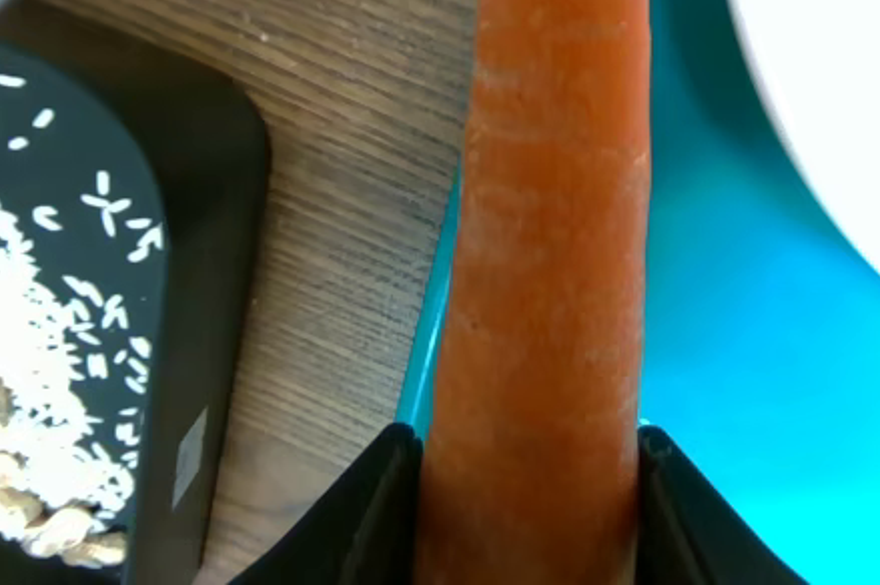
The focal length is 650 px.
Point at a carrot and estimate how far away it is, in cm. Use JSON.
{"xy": [528, 487], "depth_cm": 7.4}
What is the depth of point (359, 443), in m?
0.168
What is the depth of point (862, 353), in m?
0.130
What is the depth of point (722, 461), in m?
0.146
